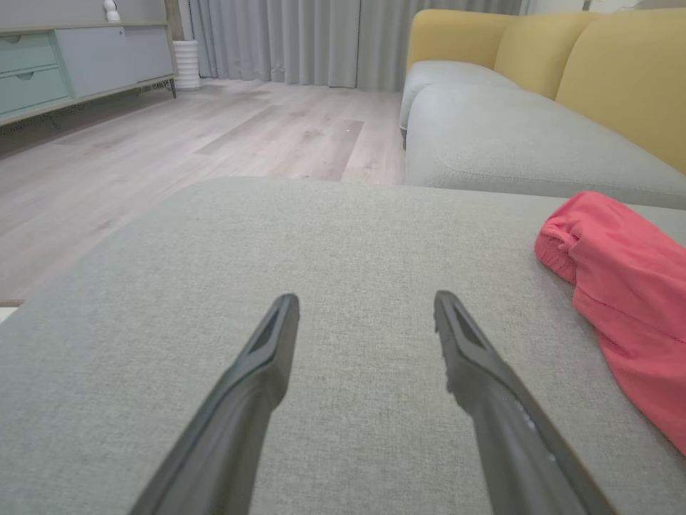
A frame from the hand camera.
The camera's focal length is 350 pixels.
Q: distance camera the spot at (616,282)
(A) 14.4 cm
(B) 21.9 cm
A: (B)
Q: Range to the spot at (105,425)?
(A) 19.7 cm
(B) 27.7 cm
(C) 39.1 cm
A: (A)
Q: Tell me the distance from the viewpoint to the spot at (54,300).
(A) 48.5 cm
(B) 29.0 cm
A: (B)
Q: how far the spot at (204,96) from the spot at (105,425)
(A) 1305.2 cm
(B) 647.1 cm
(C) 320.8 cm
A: (C)
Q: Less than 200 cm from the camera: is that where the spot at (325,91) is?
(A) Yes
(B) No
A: (B)
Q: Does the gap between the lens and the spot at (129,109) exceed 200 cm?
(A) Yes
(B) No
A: (A)
